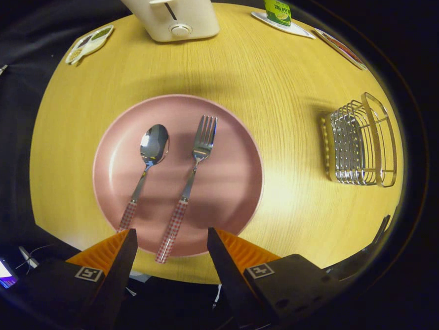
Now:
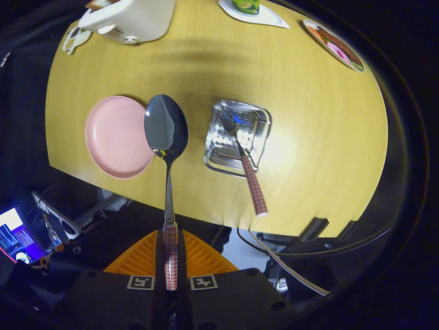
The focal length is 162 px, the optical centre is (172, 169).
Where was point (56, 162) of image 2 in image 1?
[44, 223]
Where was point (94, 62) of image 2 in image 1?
[109, 71]
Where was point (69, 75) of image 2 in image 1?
[70, 93]
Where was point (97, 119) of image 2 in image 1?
[117, 147]
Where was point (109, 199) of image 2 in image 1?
hidden
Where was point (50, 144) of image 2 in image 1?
[35, 193]
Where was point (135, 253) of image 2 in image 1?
on the gripper
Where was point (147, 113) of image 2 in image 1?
moved
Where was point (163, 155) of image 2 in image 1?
moved
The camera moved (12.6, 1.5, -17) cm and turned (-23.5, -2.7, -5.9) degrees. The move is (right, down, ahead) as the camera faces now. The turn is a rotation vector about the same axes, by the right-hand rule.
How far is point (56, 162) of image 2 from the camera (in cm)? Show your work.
Same point in image 1: (44, 223)
Lens distortion: too large to triangulate
Depth by eye ≈ 52.2 cm
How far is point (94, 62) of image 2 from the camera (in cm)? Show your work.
Same point in image 1: (109, 71)
Lens distortion: too large to triangulate
Depth by eye ≈ 31.4 cm
